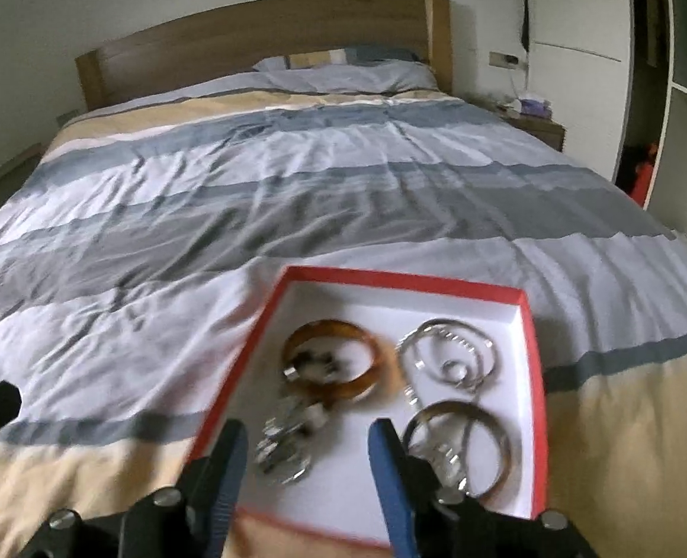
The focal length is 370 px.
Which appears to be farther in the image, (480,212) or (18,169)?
(18,169)

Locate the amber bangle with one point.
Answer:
[372, 375]

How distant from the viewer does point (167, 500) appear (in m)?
0.063

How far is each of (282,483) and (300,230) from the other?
294 mm

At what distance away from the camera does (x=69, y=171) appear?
90.2cm

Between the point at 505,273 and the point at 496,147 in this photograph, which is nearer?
the point at 505,273

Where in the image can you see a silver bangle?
(494, 431)

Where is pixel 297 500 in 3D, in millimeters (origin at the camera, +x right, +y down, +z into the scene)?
(-26, 134, 190)

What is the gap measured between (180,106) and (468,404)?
1.423 meters

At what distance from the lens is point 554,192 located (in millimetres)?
509

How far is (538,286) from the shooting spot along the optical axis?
32.4 centimetres

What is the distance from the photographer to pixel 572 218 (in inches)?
17.20

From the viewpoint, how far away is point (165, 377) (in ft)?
0.837

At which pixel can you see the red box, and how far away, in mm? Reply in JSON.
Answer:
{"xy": [539, 383], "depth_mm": 204}

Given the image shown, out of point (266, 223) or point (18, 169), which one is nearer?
point (266, 223)

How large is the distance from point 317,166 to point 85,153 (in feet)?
3.246

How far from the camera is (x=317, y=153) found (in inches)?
26.65

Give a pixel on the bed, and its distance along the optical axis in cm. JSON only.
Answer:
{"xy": [194, 229], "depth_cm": 45.3}

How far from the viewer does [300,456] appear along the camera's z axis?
0.213 m

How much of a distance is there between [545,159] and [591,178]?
0.364ft

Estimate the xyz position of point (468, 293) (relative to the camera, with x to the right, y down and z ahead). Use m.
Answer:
(0.103, 0.010, 0.287)
